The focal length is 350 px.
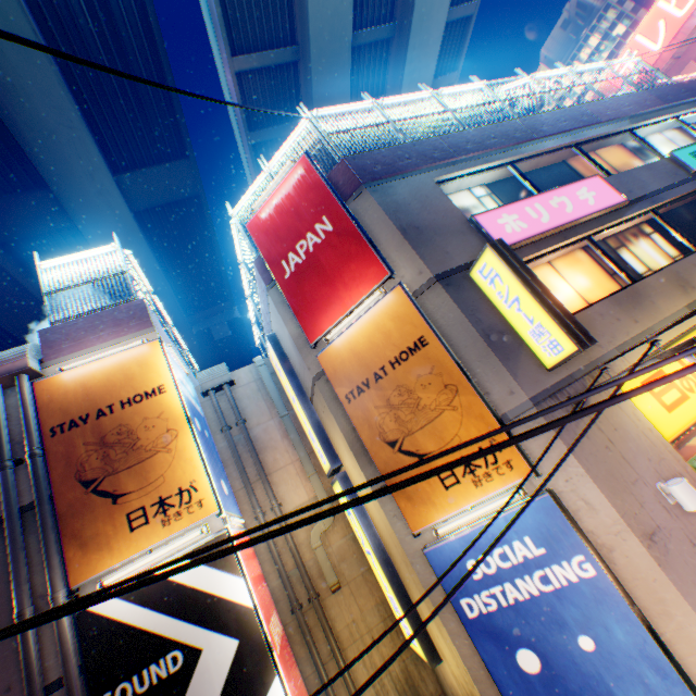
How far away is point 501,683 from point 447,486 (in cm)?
321

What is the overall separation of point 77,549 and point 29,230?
19633mm

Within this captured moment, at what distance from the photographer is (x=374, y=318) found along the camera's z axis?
25.1 feet

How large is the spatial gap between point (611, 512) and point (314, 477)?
7.62 m

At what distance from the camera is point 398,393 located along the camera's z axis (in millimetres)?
7238

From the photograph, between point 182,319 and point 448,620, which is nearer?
point 448,620

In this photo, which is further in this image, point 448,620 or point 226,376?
point 226,376

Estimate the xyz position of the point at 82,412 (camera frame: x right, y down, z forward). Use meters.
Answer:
(-5.70, 1.39, 7.46)

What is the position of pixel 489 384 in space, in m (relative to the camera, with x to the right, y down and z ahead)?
(2.66, 0.68, 6.52)

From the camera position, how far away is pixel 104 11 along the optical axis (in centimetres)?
1376

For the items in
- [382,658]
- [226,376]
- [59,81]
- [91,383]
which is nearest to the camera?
[91,383]

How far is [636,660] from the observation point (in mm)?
5012

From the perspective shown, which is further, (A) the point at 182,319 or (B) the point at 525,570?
(A) the point at 182,319

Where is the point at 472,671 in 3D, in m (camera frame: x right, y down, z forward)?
(2.27, 5.89, 6.33)

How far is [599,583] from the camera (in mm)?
5289

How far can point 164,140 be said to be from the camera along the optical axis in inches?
732

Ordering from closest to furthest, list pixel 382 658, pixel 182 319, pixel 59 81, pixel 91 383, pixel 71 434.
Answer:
1. pixel 71 434
2. pixel 91 383
3. pixel 382 658
4. pixel 59 81
5. pixel 182 319

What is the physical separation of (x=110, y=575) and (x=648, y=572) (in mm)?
8828

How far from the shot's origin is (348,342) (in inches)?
314

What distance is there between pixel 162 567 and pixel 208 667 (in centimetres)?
521

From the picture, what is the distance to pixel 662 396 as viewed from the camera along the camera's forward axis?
6.70 m

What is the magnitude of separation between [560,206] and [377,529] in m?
9.23

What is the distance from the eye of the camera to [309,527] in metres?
10.3
